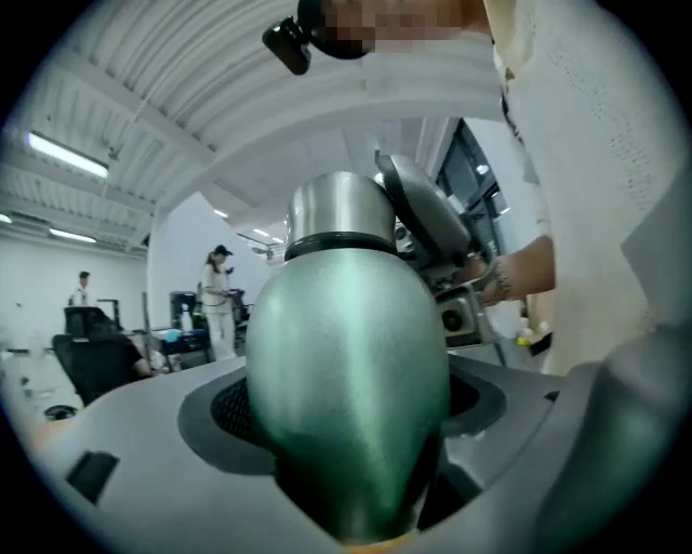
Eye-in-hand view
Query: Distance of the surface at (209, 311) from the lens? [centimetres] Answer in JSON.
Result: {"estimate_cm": 134.9}
